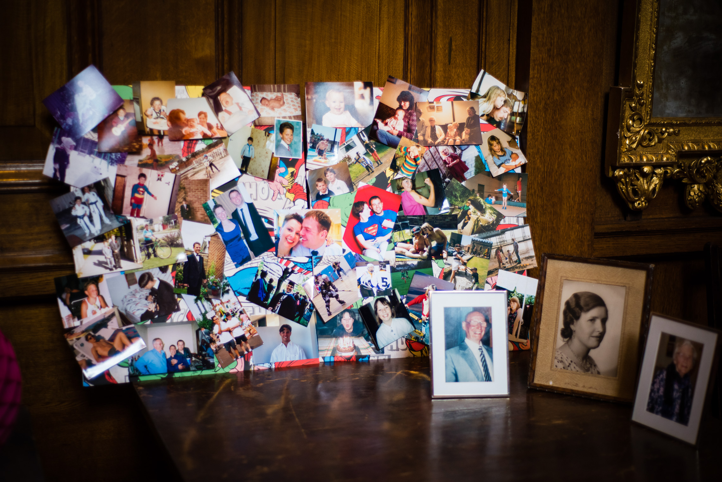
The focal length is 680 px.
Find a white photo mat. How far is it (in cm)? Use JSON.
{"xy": [649, 375], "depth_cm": 124.7}
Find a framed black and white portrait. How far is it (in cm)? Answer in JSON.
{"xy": [589, 327], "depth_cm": 136.2}
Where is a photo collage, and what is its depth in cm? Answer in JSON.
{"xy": [281, 221], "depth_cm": 144.5}
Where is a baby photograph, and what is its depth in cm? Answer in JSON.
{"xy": [392, 114], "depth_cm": 146.4}
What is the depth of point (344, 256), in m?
1.480
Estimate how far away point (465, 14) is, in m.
1.537
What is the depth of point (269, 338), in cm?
145.7
